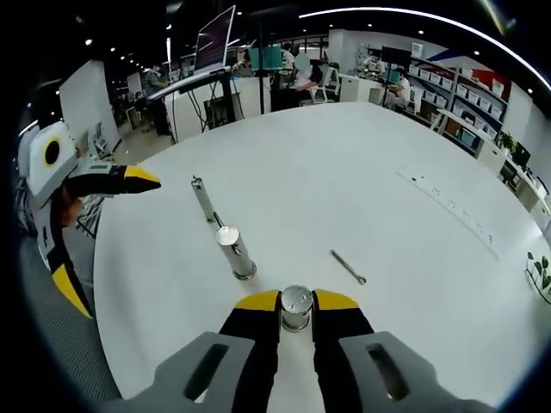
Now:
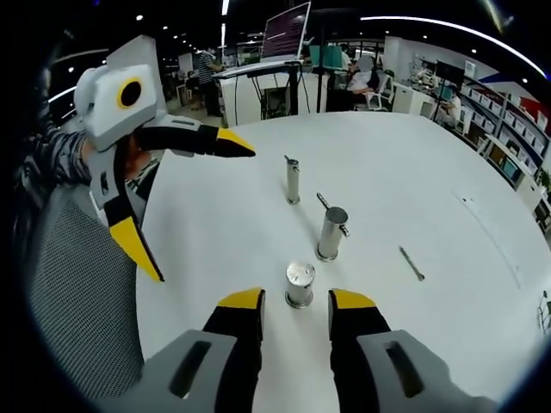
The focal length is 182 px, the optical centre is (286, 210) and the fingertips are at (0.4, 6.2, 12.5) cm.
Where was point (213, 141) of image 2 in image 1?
[122, 180]
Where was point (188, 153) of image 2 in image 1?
[108, 195]
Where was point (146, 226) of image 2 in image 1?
[96, 267]
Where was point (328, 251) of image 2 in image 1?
[242, 270]
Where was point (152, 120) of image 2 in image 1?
[75, 170]
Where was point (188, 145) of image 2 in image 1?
[105, 188]
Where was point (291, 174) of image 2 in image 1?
[198, 193]
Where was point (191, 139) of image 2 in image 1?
[106, 182]
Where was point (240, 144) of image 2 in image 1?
[146, 178]
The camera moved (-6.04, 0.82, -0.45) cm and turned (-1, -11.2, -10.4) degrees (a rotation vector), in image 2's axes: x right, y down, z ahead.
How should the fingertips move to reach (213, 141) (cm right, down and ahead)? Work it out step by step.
Same point in image 1: (122, 180)
Lens distortion: too large to triangulate
Depth by eye ≈ 16.9 cm
Right of the camera ≈ -7.5 cm
Down from the camera ≈ -7.1 cm
From the fingertips = (right, down, depth) − fingertips = (-7.5, -7.1, 16.9) − (0.4, 6.2, 12.5) = (-7.9, -13.3, 4.4) cm
Would the fingertips close on that exact spot? no
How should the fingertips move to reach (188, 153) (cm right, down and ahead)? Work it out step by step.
Same point in image 1: (108, 195)
Lens distortion: too large to triangulate
Depth by eye ≈ 17.9 cm
Right of the camera ≈ -11.1 cm
Down from the camera ≈ -6.5 cm
From the fingertips = (right, down, depth) − fingertips = (-11.1, -6.5, 17.9) − (0.4, 6.2, 12.5) = (-11.5, -12.7, 5.4) cm
Would the fingertips close on that exact spot? no
